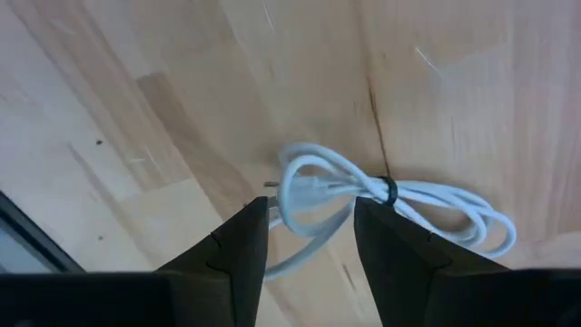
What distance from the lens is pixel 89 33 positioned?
0.344ft

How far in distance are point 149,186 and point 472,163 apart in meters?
0.142

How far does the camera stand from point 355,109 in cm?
11.4

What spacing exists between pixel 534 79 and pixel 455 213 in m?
0.062

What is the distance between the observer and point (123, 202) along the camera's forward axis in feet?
0.466

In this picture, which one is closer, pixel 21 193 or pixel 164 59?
pixel 164 59

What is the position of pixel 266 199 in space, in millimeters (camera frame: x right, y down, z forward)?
(-8, 13, 106)

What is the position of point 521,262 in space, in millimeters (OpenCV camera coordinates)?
(119, 50, 149)

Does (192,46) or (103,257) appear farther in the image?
(103,257)

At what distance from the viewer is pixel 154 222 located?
147mm

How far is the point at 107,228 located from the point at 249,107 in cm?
10.1

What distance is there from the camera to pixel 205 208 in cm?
14.1

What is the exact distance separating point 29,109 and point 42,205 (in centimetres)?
5.3

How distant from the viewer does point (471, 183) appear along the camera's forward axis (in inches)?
5.00

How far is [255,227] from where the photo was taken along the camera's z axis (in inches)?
3.20

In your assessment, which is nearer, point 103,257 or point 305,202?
point 305,202

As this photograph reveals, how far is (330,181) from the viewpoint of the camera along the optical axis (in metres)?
0.124

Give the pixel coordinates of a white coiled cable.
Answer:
(363, 194)
